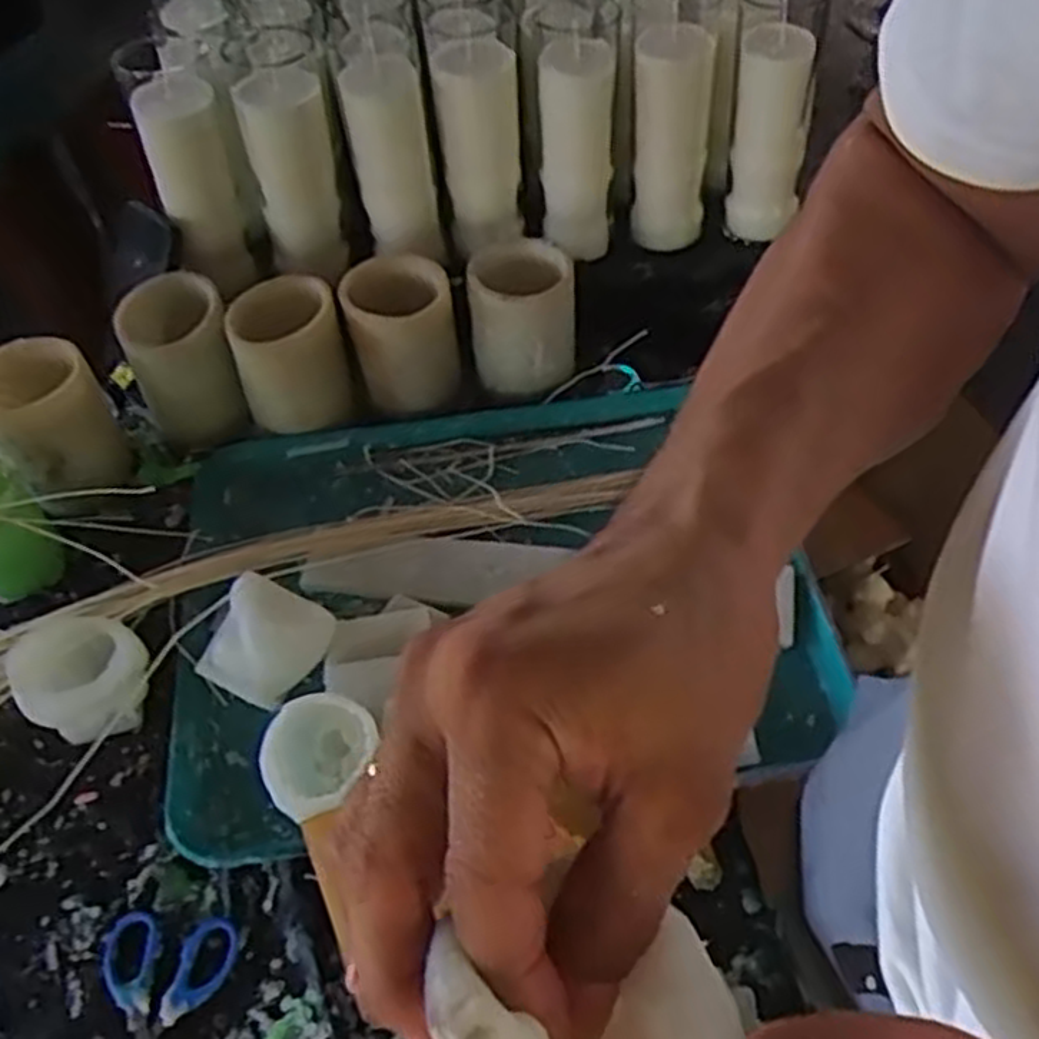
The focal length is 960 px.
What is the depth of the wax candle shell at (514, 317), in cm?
81.8
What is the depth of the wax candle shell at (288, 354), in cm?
79.7
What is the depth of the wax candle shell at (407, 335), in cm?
80.5
